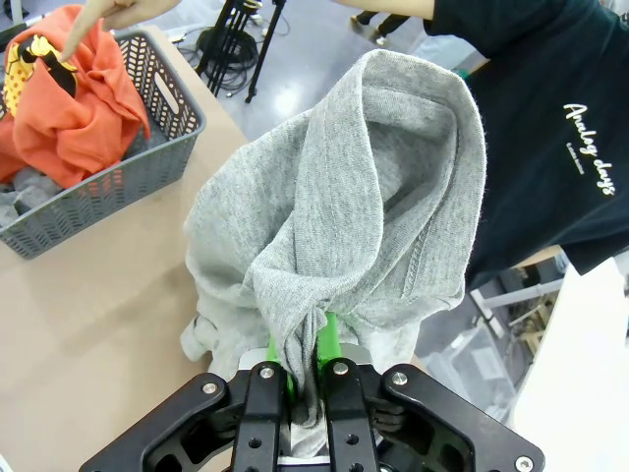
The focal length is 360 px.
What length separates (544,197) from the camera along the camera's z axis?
1.432 feet

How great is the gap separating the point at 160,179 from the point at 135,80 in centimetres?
20.3

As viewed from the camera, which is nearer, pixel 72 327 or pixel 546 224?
pixel 72 327

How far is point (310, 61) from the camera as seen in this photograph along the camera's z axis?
2.05 m

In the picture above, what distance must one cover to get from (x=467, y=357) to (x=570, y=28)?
1.70 m

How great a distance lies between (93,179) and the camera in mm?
334

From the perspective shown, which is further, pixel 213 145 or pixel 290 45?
pixel 290 45

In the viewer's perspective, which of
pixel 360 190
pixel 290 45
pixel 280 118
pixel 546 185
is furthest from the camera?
pixel 290 45

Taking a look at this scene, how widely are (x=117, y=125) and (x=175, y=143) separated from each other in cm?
7.6

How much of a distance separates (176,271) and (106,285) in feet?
0.33

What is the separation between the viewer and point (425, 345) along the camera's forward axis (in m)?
1.71

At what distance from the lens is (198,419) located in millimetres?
86

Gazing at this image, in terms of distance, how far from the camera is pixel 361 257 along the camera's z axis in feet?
0.36

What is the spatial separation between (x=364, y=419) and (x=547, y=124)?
47.4 centimetres

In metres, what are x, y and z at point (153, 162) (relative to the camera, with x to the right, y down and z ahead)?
(-0.197, -0.103, 0.401)

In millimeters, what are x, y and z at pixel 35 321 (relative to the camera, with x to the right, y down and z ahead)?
(-359, 96, 354)

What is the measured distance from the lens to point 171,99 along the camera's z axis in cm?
47.2

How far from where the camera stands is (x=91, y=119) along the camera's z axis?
315mm

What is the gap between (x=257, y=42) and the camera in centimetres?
194.2

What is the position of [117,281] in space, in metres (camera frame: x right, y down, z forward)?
(-0.261, 0.046, 0.423)

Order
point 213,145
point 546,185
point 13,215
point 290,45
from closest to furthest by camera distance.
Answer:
1. point 13,215
2. point 546,185
3. point 213,145
4. point 290,45

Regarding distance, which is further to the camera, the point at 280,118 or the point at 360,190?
the point at 280,118

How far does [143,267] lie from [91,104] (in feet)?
0.74
